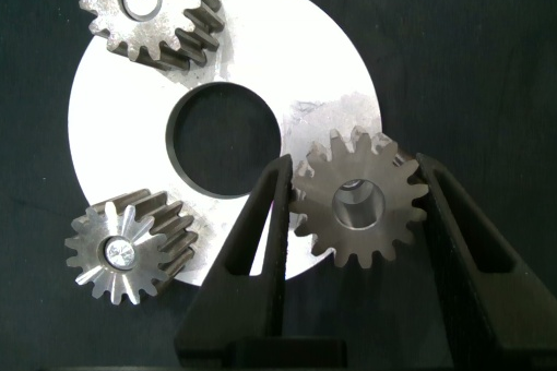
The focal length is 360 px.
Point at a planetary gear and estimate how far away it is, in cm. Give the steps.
Position in the image: (157, 22)
Endpoints: (90, 27), (223, 27)
Apparent size = 223 - 90 = 133 px
True size ≈ 4.7 cm
Depth = focal length · true size / apparent size = 360 · 4.7 / 133 = 12.7 cm
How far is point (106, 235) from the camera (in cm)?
13.4
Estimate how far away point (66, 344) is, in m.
0.182
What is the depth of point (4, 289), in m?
0.177
